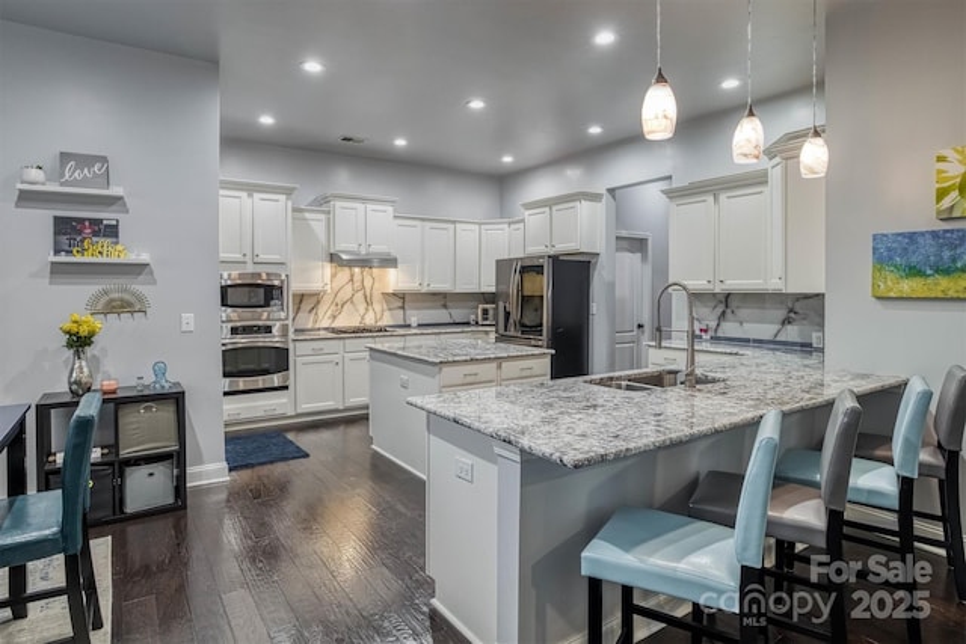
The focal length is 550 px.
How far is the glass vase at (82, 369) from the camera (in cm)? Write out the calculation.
Opposite edges: (80, 348), (80, 396)
True size ≈ 28.7 cm
Apparent size = 396 - 348 = 48 px
Depth = focal length * true size / apparent size = 550 * 28.7 / 48 = 328.9 cm
